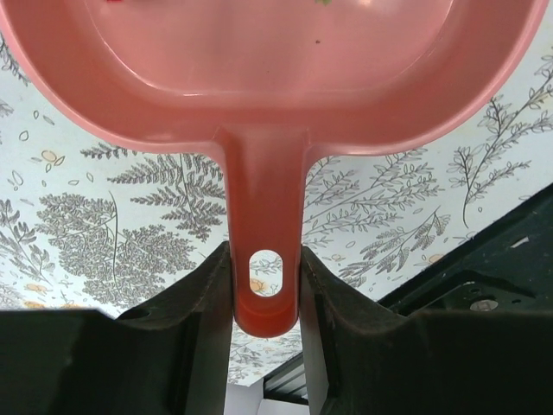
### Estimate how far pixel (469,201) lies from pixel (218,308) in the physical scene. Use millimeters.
~162 mm

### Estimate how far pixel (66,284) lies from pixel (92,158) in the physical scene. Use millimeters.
~161 mm

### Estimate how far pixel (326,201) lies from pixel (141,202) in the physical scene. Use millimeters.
~107 mm

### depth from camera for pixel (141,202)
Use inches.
~7.8 in

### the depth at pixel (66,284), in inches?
~11.1 in

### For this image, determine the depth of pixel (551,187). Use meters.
~0.178 m

